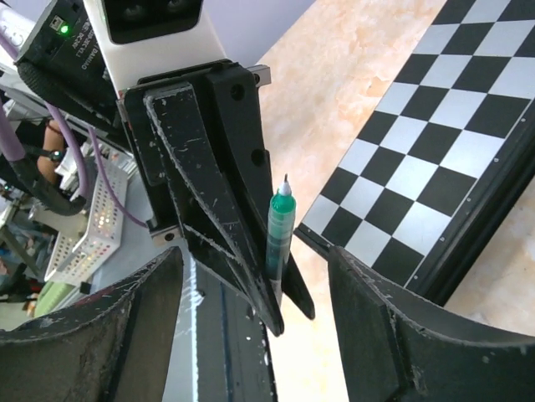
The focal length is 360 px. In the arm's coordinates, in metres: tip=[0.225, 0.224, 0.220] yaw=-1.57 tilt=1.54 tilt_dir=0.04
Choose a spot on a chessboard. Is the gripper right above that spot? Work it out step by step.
Chessboard: at (512, 58)
Spot straight below the gripper: (270, 260)
Gap right in the picture ≈ 0.131 m
Gap up in the picture ≈ 0.199 m
Picture right, in the arm's axes = (cos(yaw), sin(yaw)) = (cos(-1.57), sin(-1.57)) = (0.001, -1.000)
Picture up, in the arm's axes = (-sin(yaw), cos(yaw)) = (1.000, 0.001)
Move = gap right × picture right + gap up × picture up = 0.131 × (0.001, -1.000) + 0.199 × (1.000, 0.001) = (0.199, -0.131) m
New position = tip + move = (0.225, 0.224) + (0.199, -0.131) = (0.424, 0.093) m
Length of the move = √(0.199² + (-0.131)²) = 0.238 m
Lined up (within 0.02 m)? 0.238 ≥ 0.02, so no
